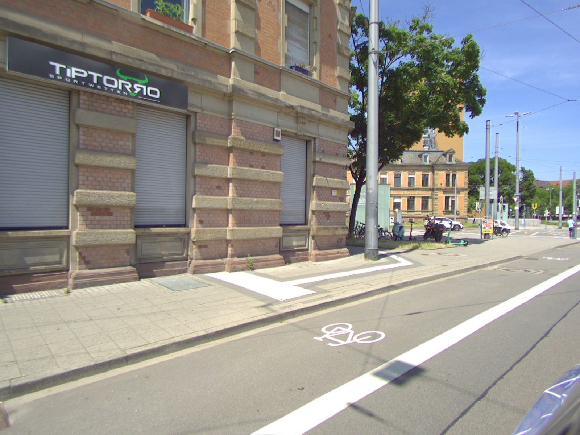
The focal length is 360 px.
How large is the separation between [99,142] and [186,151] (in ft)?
6.16

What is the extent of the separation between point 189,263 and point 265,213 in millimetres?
2261

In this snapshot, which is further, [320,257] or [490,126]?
[490,126]

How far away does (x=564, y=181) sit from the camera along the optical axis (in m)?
64.8

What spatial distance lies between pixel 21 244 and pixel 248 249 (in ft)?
14.6

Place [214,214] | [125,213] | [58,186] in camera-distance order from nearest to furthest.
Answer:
[58,186] < [125,213] < [214,214]

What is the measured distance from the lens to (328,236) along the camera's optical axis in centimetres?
1062

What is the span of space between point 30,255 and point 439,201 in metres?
70.3

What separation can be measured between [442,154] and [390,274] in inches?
2688

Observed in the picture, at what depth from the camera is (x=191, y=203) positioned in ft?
25.0

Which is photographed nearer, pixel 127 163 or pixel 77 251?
pixel 77 251

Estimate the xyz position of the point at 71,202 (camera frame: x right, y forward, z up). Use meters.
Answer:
(-3.76, 5.97, 0.26)

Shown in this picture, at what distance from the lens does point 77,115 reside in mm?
5890

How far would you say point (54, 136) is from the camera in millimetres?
5926

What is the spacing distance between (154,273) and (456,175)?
70.6 metres

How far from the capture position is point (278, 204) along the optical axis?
910 cm

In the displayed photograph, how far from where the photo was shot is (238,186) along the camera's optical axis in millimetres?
8277

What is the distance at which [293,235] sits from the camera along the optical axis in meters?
9.75

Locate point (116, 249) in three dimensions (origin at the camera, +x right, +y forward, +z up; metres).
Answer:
(-3.20, 6.45, -0.57)

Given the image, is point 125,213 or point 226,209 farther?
point 226,209

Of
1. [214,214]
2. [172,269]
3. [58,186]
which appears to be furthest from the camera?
[214,214]

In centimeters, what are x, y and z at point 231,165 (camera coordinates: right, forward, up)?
(-134, 812, 114)

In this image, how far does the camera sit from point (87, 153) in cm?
600
